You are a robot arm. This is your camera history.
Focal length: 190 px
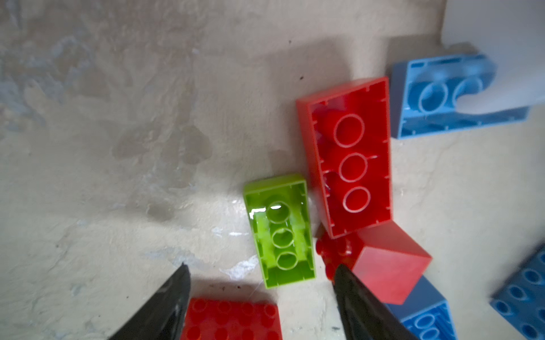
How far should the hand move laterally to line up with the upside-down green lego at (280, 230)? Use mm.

right 11

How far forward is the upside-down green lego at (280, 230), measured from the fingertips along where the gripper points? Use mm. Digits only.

16

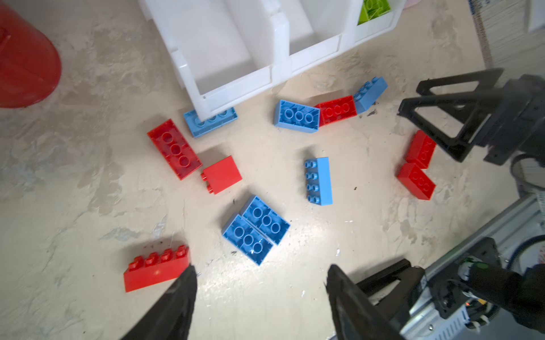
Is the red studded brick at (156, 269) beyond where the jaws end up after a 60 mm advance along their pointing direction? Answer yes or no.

Yes

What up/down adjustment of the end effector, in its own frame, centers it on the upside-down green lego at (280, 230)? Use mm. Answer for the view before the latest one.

up 12

